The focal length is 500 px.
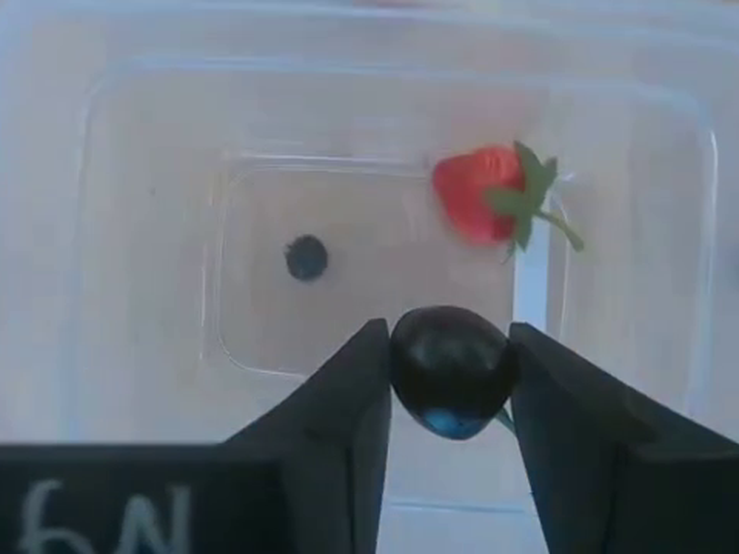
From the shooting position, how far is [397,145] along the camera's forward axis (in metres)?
0.18

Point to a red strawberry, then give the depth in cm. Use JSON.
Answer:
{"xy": [478, 190], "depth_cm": 16.0}

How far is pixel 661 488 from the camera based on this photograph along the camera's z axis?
0.05 metres

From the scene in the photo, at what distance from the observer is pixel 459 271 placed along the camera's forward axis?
176mm

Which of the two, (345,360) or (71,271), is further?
(71,271)

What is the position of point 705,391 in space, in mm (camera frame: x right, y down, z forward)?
(121, 41, 170)

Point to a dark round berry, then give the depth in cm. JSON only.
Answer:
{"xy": [448, 370], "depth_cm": 8.8}

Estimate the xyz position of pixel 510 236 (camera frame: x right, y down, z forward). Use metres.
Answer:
(0.047, -0.014, 0.163)

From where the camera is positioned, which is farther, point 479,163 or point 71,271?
point 71,271

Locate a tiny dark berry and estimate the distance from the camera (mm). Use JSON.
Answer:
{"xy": [307, 256], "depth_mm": 181}

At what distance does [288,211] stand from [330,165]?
0.02 meters

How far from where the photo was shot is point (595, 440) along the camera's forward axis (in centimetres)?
6.1

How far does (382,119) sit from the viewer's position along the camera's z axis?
18.1 cm

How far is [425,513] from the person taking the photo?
17.9 centimetres

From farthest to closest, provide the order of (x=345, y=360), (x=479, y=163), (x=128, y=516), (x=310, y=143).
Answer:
(x=310, y=143), (x=479, y=163), (x=345, y=360), (x=128, y=516)

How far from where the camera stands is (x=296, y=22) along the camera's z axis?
184 millimetres

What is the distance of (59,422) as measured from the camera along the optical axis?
194 mm

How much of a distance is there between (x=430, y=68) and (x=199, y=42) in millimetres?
86

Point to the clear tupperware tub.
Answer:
[111, 202]

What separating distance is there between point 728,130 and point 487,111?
0.286ft

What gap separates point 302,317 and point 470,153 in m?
0.08
